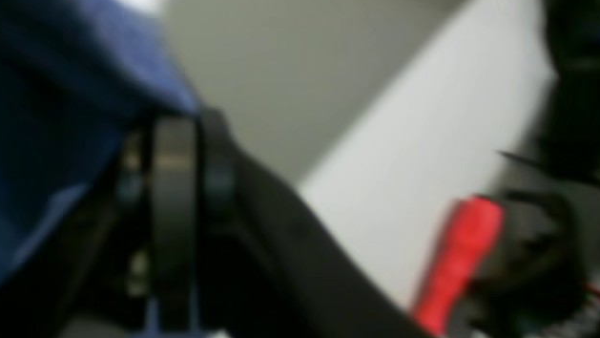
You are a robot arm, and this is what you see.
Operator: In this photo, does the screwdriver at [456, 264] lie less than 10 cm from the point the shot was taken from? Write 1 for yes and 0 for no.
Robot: 0
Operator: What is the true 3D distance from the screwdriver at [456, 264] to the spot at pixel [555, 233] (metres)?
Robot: 0.064 m.
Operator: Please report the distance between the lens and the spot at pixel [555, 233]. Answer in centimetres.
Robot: 30.9 cm.
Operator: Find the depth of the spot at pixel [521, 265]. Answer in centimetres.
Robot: 30.6 cm.
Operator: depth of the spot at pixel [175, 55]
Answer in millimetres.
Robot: 174 mm.
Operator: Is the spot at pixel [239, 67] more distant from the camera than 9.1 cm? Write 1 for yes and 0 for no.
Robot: 1
